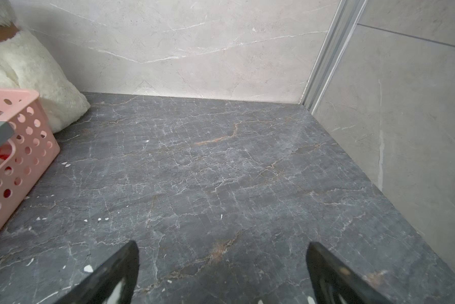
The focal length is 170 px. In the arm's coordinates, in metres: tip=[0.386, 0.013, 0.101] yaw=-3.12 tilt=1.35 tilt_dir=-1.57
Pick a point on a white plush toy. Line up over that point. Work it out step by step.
White plush toy: at (25, 67)
Going straight down, the gripper lands at: (214, 296)
Error right in the image ≈ -0.263 m
Error up in the image ≈ 0.188 m
Image right, in the arm's axes = (cos(yaw), sin(yaw)) = (cos(-3.12), sin(-3.12)) = (-1.000, -0.022)
Image up, in the arm's axes = (-sin(yaw), cos(yaw)) = (0.022, -1.000)
Move = error right · image right + error up · image up = -0.263 · (-1.000, -0.022) + 0.188 · (0.022, -1.000) = (0.267, -0.182) m
New position = tip + move = (0.386, 0.013) + (0.267, -0.182) = (0.653, -0.169) m
Distance to move = √(0.267² + (-0.182)²) = 0.323 m
Lined up to begin with (within 0.02 m)? 0.323 ≥ 0.02, so no
